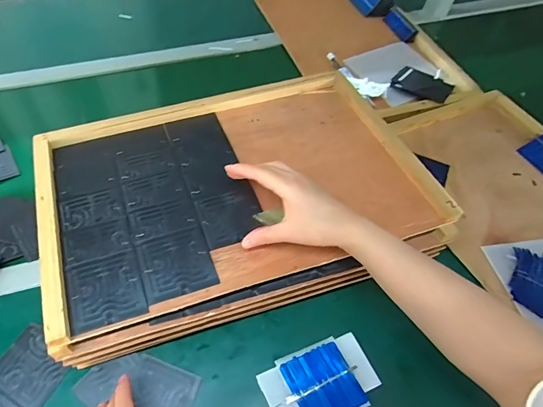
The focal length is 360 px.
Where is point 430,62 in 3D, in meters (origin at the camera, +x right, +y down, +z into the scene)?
(0.318, -0.288, 0.817)

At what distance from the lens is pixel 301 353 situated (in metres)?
0.437

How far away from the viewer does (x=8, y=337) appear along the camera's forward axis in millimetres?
401

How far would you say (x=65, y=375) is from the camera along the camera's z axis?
0.387m

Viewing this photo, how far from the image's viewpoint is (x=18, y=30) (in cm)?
180.5

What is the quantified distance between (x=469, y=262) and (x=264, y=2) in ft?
2.345

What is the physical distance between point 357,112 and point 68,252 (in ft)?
1.463

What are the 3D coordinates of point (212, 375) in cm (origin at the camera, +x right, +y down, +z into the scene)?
(-7.2, 20.5, 41.5)

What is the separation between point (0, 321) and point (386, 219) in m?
0.505

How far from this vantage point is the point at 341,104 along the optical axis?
1.926ft

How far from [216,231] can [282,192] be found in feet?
0.313

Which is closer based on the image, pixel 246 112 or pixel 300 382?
pixel 300 382

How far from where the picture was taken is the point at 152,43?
1958 mm

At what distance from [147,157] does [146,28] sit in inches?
69.38

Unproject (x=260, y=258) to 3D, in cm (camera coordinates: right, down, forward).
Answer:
(-1.4, 6.2, 40.9)

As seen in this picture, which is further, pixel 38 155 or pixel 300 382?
pixel 38 155

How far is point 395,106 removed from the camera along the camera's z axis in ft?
2.424

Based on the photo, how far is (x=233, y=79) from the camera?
1.884 m

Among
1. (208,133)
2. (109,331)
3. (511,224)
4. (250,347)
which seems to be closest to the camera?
(109,331)

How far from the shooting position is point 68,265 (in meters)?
0.374

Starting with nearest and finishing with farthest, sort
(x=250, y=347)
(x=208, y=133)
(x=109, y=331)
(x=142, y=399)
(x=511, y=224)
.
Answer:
(x=109, y=331)
(x=142, y=399)
(x=250, y=347)
(x=208, y=133)
(x=511, y=224)

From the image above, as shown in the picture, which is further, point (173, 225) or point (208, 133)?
point (208, 133)

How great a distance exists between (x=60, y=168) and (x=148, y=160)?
118 millimetres
